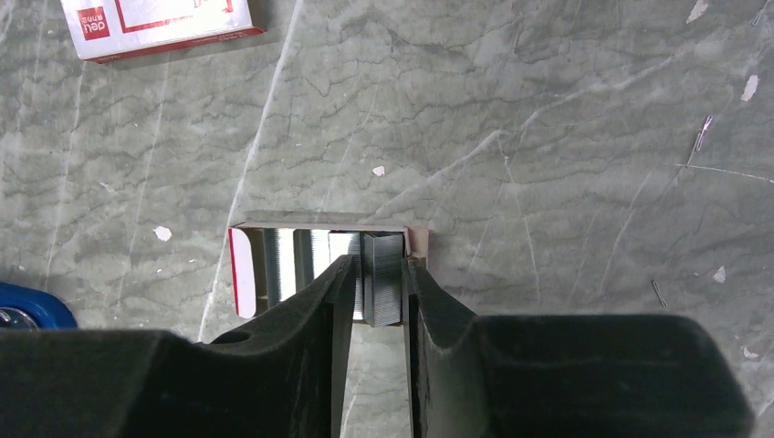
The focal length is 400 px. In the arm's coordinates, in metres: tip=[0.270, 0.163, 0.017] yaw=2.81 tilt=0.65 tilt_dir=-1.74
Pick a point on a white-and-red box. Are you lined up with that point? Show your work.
White-and-red box: at (121, 29)
Where the gripper would land if it went straight down: (378, 266)
Gap right in the image ≈ -0.093 m
Gap up in the image ≈ 0.084 m
Image right, in the arm's axes = (cos(yaw), sin(yaw)) = (cos(2.81), sin(2.81)) = (-0.946, 0.326)
Image up, in the arm's axes = (-sin(yaw), cos(yaw)) = (-0.326, -0.946)
Move = gap right × image right + gap up × image up = -0.093 × (-0.946, 0.326) + 0.084 × (-0.326, -0.946) = (0.061, -0.110) m
Target = tip + move = (0.270, 0.163) + (0.061, -0.110) = (0.331, 0.053) m
Length of the move = √(0.061² + (-0.110)²) = 0.126 m
Lined up (within 0.02 m)? 0.126 ≥ 0.02, so no
